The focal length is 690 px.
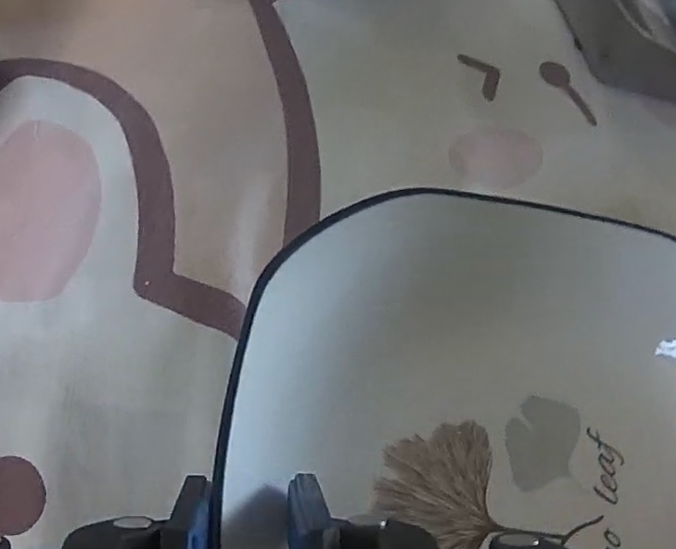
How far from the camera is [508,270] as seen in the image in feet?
0.597

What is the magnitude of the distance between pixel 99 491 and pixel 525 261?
0.429ft

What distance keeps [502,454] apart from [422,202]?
0.069m

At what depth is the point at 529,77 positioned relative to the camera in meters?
0.306

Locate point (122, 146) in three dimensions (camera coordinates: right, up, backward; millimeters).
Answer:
(-71, 44, -223)

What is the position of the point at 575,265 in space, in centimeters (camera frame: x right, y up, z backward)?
(6.7, 0.3, -18.7)

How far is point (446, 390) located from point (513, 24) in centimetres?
22.4

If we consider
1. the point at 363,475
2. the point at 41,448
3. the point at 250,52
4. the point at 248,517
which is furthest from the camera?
the point at 250,52

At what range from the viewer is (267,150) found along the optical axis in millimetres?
241

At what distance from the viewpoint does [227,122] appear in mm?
241

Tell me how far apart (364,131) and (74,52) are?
113 millimetres

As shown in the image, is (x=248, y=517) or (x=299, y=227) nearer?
(x=248, y=517)

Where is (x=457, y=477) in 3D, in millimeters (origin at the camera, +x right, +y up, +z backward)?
(31, -50, -167)

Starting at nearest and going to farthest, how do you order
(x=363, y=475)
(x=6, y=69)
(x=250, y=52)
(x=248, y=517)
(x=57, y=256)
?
(x=248, y=517), (x=363, y=475), (x=57, y=256), (x=6, y=69), (x=250, y=52)

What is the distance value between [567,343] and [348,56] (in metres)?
0.151

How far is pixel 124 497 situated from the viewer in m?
0.174

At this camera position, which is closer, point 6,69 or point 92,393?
point 92,393

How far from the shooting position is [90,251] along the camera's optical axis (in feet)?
0.667

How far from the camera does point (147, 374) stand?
0.630 ft

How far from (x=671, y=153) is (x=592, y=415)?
19.3 cm

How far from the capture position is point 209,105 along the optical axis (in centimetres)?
24.3

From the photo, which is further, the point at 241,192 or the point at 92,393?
the point at 241,192

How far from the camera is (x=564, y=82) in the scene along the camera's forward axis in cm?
31.5
